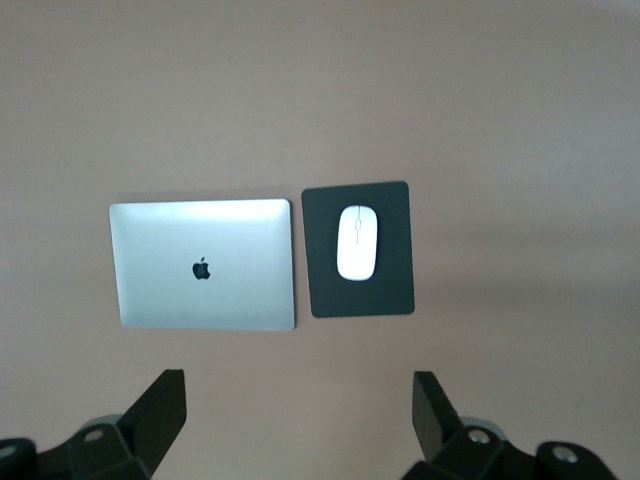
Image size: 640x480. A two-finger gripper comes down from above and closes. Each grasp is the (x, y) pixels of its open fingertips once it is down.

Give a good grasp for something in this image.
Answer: [[333, 240], [382, 243]]

